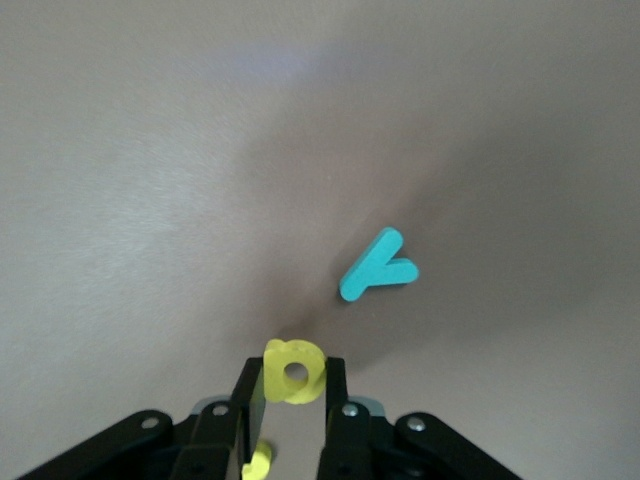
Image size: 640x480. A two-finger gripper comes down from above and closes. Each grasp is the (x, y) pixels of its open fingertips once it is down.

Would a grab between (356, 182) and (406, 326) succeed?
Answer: Yes

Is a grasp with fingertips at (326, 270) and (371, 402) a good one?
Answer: No

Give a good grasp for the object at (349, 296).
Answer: [[324, 311], [422, 220]]

